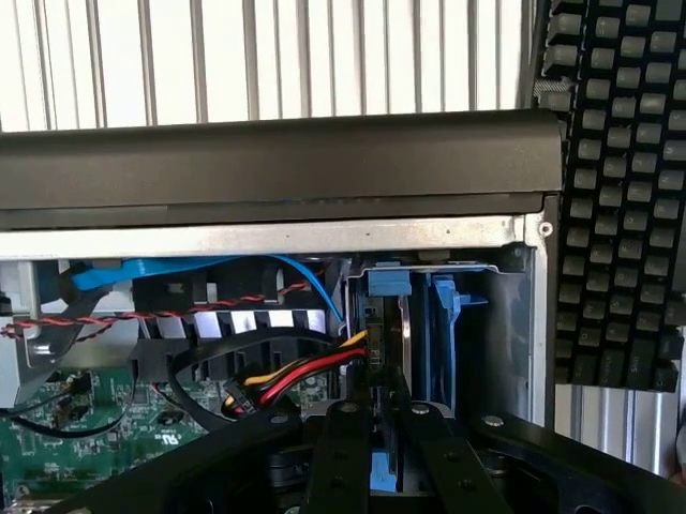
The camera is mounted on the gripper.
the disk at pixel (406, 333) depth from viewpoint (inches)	6.7
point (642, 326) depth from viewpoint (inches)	11.2
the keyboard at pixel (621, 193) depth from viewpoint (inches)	10.9
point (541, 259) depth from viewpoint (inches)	5.9
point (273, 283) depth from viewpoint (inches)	8.5
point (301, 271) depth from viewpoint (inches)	8.1
